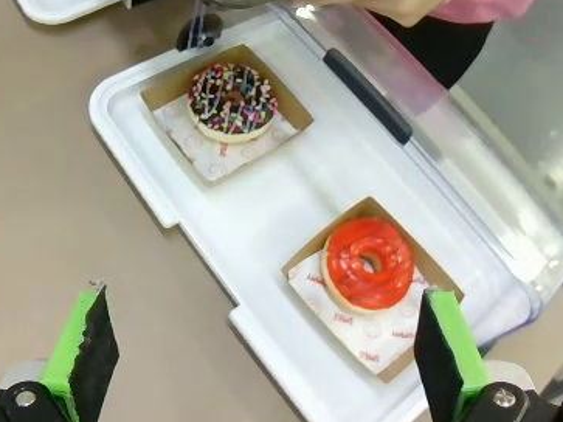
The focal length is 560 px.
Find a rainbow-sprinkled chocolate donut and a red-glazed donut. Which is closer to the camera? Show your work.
Rainbow-sprinkled chocolate donut: at (230, 98), depth ≈ 58.9 cm
Red-glazed donut: at (365, 241), depth ≈ 52.6 cm
Compare the depths: 52.6 < 58.9
Closer: red-glazed donut
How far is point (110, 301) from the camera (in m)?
0.494
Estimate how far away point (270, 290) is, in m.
0.519
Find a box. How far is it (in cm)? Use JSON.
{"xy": [171, 86], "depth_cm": 60.3}
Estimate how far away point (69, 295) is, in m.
0.490
